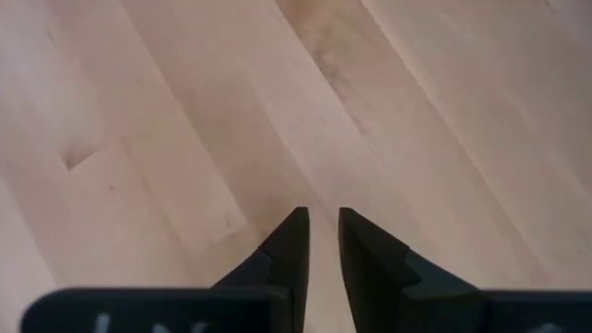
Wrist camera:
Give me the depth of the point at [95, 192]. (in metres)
0.224
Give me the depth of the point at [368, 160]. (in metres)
0.204
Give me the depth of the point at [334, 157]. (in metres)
0.207
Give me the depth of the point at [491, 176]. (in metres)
0.197
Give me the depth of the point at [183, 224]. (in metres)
0.216
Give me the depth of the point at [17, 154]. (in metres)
0.232
